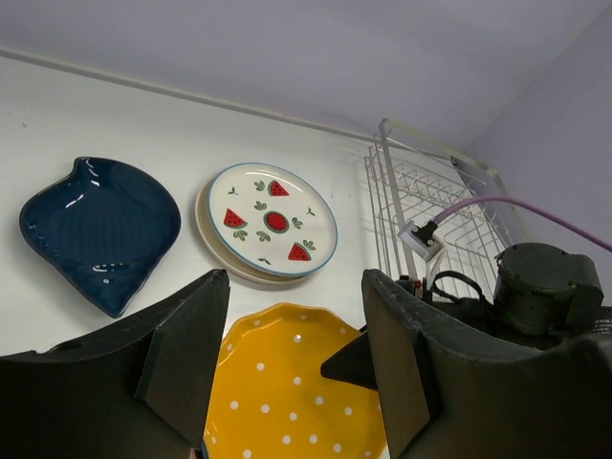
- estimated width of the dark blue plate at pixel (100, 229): 14.8 centimeters
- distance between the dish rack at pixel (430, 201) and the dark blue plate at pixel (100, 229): 65.0 centimeters
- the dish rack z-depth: 82.3 centimeters
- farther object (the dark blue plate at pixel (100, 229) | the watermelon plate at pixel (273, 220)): The watermelon plate
